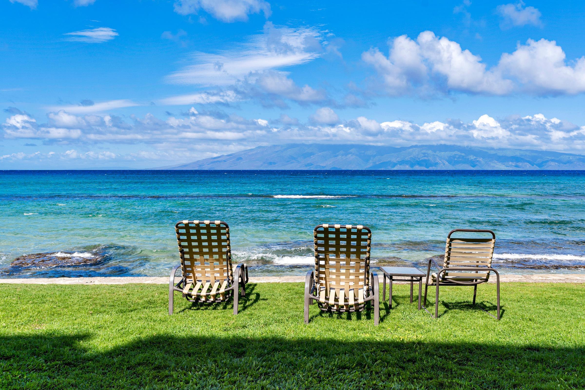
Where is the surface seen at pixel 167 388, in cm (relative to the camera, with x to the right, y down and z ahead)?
(-127, 197, 379)

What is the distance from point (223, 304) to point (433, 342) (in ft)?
11.7

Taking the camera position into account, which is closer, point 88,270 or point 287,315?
point 287,315

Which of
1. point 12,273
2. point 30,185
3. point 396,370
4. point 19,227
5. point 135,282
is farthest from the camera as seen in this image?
point 30,185

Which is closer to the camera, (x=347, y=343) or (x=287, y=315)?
(x=347, y=343)

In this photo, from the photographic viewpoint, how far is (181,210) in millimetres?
29734

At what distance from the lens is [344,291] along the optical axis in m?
5.84

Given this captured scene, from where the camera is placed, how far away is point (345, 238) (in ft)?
18.7

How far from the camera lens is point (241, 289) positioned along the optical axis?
271 inches

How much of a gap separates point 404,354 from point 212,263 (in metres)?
3.41

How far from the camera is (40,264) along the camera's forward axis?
12836mm

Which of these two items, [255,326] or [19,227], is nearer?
[255,326]

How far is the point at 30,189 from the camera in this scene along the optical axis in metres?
56.3

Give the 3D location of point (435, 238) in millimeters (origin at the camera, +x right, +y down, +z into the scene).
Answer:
(6855, 2059, 17875)

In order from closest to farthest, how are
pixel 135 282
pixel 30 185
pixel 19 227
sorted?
pixel 135 282 < pixel 19 227 < pixel 30 185

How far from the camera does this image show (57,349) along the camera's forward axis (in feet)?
14.9

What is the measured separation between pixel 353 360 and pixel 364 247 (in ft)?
5.78

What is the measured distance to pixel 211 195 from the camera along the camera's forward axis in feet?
152

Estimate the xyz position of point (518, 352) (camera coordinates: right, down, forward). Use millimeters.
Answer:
(2816, 1965, 4656)

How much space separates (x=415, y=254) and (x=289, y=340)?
10.6m

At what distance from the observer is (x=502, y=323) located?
5754 mm

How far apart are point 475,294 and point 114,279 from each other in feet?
26.9

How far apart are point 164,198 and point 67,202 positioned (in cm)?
934
